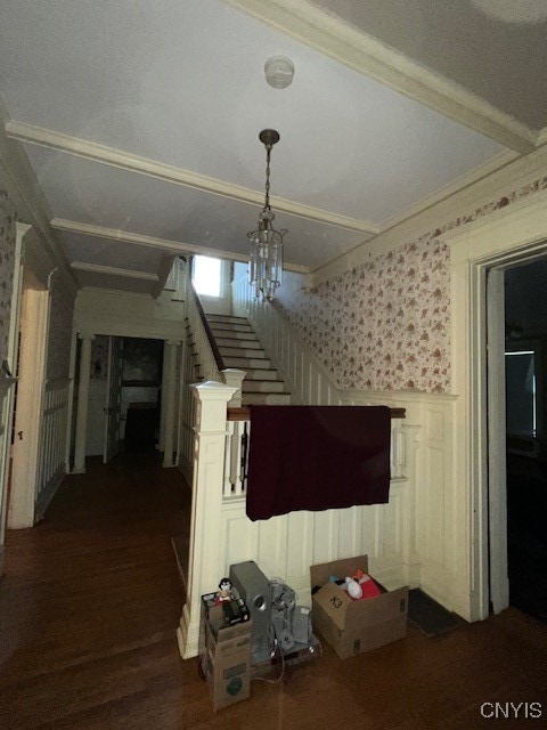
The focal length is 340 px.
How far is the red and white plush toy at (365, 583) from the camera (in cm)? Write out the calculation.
Edge pixels: (344, 588), (380, 589)
Actual size ≈ 20.2 cm
Size in pixels = √((380 - 344)² + (589 - 588)²) = 36 px
Distance = focal length × actual size / size in pixels = 340 × 20.2 / 36 = 190.8 cm
